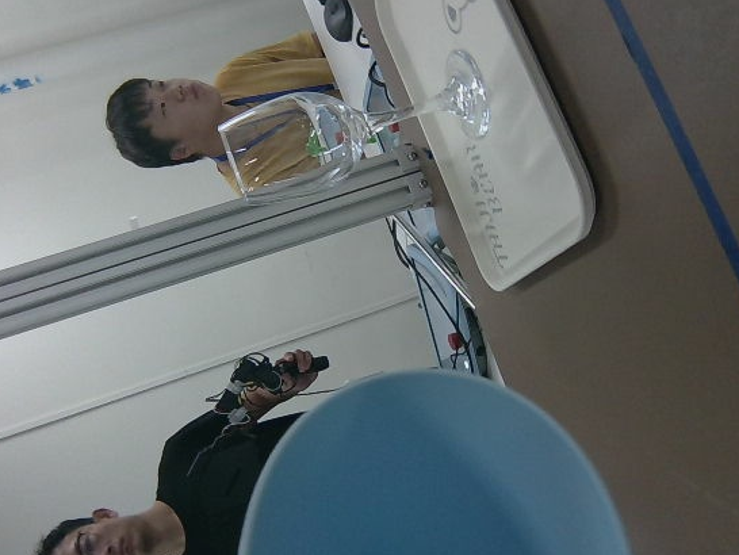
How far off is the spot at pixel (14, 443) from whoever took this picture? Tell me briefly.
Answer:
Maybe 222.9 cm.
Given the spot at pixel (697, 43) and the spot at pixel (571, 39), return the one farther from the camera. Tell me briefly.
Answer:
That would be the spot at pixel (571, 39).
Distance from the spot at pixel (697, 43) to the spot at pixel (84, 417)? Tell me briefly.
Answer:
I'd say 239.0 cm.
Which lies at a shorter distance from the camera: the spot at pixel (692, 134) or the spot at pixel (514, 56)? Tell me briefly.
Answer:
The closer one is the spot at pixel (692, 134).
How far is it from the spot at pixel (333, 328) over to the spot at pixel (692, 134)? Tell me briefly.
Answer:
Estimated: 219.7 cm.
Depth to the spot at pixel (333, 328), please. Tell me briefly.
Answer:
It's roughly 244.7 cm from the lens.
